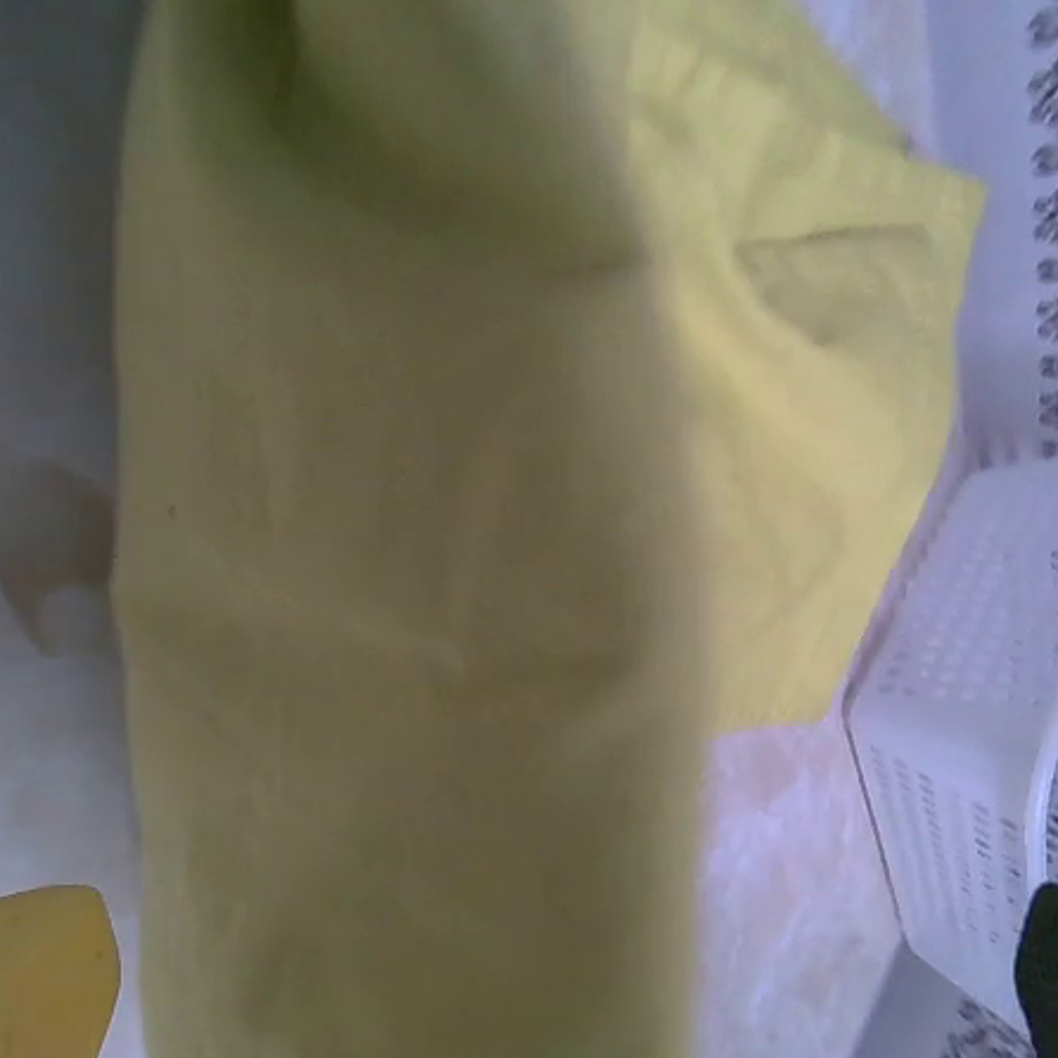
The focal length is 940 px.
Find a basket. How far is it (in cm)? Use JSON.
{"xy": [995, 691], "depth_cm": 41.4}
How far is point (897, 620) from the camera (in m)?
0.494
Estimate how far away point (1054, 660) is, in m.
0.404
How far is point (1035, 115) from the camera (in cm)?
43.7
